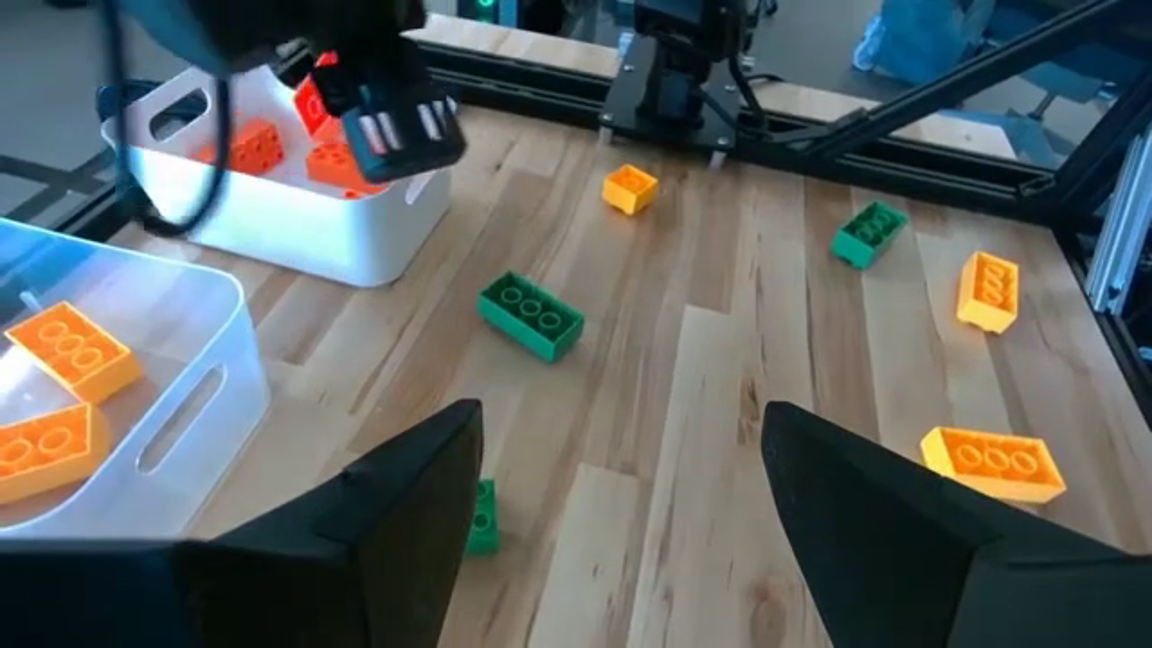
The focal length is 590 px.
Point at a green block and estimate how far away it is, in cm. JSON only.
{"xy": [537, 321], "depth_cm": 37.0}
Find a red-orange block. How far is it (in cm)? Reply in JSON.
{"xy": [330, 161], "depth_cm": 44.9}
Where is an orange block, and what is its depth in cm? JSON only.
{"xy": [90, 362], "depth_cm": 32.2}
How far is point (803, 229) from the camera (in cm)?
48.3
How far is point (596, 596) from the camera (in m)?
0.28
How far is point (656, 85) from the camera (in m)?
0.53
